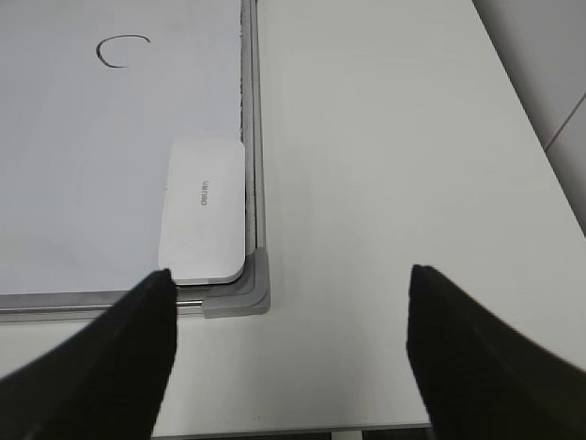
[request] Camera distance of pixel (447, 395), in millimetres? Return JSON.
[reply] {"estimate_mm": 98}
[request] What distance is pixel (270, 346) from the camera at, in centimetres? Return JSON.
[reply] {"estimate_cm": 32.9}
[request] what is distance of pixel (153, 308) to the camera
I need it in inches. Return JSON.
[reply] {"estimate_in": 3.9}
